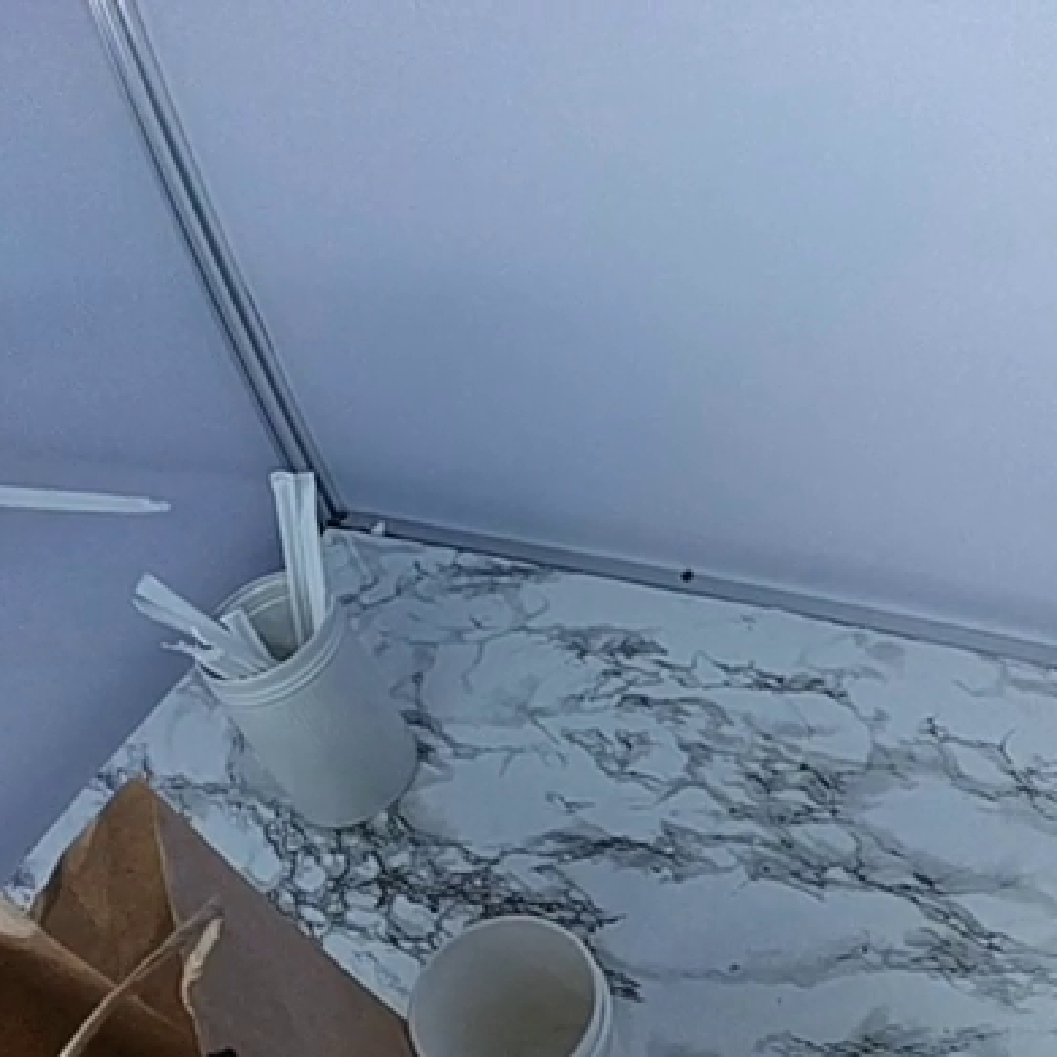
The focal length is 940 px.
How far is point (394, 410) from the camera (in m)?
0.83
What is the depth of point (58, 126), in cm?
61.5
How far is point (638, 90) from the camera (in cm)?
50.8
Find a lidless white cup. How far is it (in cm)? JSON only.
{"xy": [318, 719], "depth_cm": 57.7}
